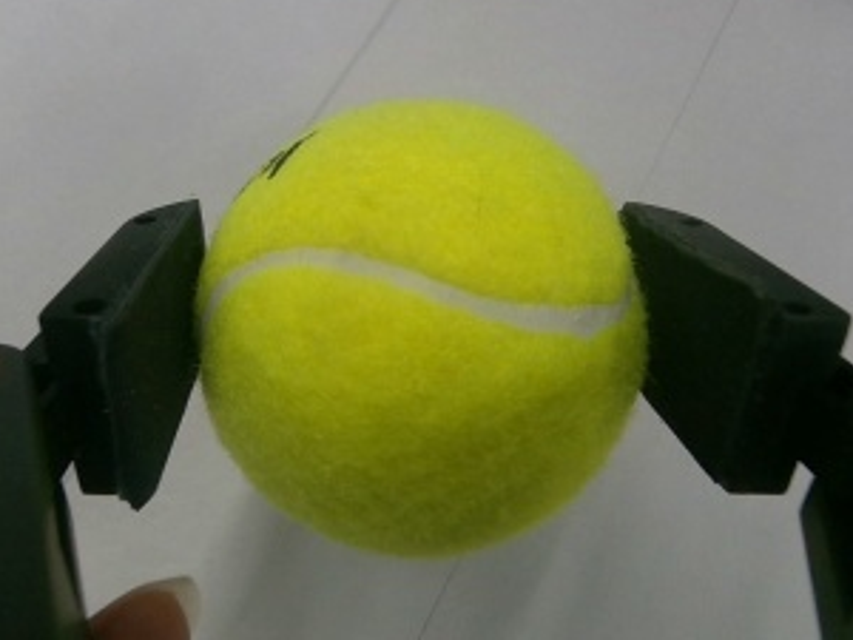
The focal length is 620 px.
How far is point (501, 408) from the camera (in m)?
0.08
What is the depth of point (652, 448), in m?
0.16
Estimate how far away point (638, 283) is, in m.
0.10
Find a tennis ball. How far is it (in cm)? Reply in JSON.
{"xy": [422, 322], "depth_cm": 7.6}
